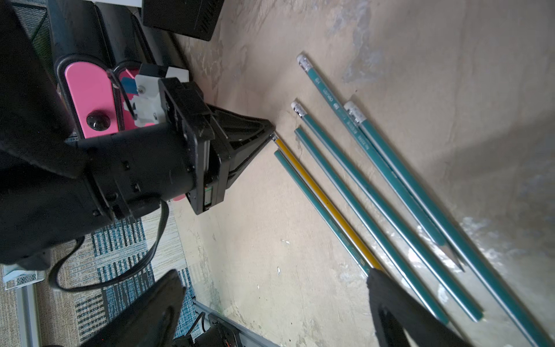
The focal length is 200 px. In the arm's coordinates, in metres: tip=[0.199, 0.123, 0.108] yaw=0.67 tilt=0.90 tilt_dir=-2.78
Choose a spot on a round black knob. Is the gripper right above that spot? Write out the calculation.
Round black knob: pixel (97, 118)
Going straight down, the gripper lands at: (367, 223)
Offset right in the image ≈ -0.385 m
Offset up in the image ≈ 0.076 m
Image right, in the arm's axes = (cos(yaw), sin(yaw)) = (cos(0.67), sin(0.67)) = (0.784, 0.621)
Image up, in the arm's axes = (-sin(yaw), cos(yaw)) = (-0.621, 0.784)
Move = offset right · image right + offset up · image up = -0.385 · (0.784, 0.621) + 0.076 · (-0.621, 0.784) = (-0.349, -0.180) m
Goal = tip + move = (0.199, 0.123) + (-0.349, -0.180) = (-0.150, -0.057) m
Length of the move = √((-0.349)² + (-0.180)²) = 0.393 m
Lined up (within 0.02 m)? 0.393 ≥ 0.02, so no
